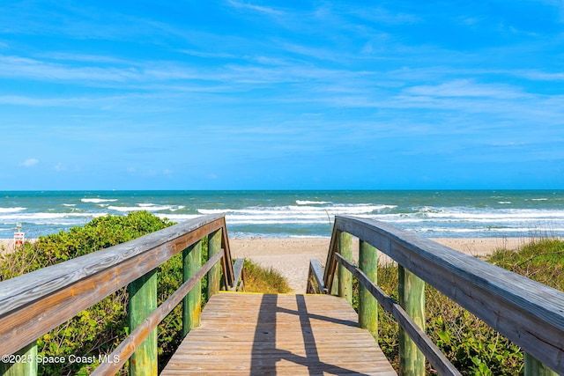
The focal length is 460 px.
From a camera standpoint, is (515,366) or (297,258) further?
(297,258)

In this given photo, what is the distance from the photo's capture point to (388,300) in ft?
9.69

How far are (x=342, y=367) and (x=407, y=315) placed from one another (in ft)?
2.78

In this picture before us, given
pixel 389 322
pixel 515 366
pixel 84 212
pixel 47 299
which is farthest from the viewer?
pixel 84 212

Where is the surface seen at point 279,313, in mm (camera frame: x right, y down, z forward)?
(-23, 1295, 4719)

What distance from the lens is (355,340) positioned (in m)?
3.81

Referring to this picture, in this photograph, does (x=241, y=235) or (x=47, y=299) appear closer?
(x=47, y=299)

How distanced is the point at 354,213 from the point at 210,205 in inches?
613

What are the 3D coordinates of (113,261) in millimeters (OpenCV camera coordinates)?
(-686, 297, 1867)

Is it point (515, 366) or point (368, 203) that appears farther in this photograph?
point (368, 203)

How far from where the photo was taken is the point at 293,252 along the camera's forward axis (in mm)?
18156

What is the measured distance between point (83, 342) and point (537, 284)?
13.0 ft

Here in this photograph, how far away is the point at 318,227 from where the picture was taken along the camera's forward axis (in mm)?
28391

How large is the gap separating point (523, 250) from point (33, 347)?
10684 mm

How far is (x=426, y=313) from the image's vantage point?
4.90 m

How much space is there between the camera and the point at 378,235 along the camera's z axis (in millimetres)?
3436

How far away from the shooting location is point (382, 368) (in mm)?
3166

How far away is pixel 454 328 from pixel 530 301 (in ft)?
11.5

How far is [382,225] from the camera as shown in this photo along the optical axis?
357 centimetres

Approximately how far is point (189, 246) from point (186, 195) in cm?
7231

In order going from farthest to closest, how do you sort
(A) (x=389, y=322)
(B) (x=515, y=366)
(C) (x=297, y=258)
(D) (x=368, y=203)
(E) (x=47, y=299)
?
1. (D) (x=368, y=203)
2. (C) (x=297, y=258)
3. (A) (x=389, y=322)
4. (B) (x=515, y=366)
5. (E) (x=47, y=299)

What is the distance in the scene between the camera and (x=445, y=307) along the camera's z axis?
4.87 meters

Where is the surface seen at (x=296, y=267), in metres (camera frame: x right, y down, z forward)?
(0.46, 2.50, 14.48)
